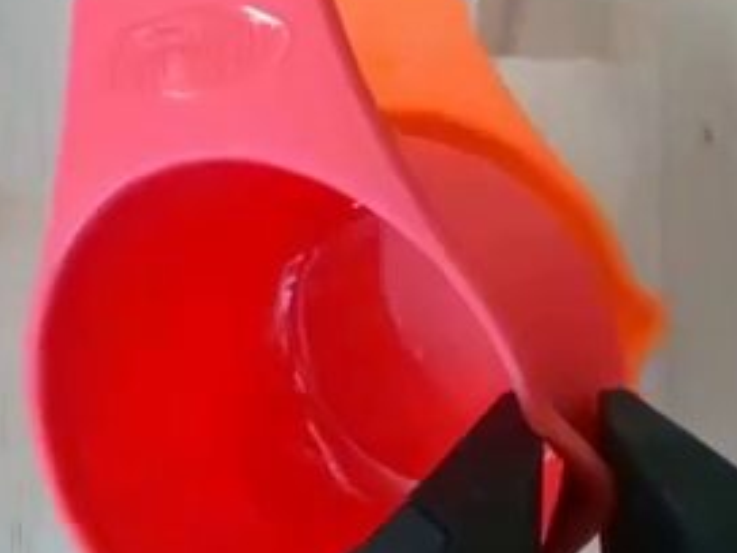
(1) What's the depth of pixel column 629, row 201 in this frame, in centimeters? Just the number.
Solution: 20.0
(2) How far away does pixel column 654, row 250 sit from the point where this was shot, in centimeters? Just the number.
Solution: 19.9
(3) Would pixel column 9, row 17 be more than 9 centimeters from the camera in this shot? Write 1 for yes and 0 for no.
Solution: 1
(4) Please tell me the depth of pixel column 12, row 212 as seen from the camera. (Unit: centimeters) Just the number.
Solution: 21.8
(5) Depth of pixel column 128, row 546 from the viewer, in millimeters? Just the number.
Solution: 134
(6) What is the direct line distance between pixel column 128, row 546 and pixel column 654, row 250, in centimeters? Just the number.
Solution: 12.9
